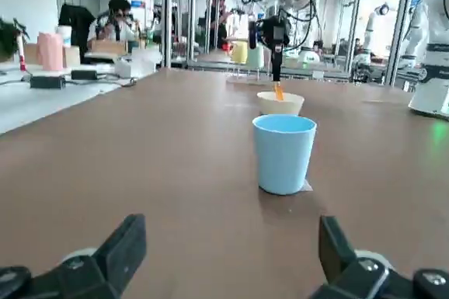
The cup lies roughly 19.1cm from the fingertips.
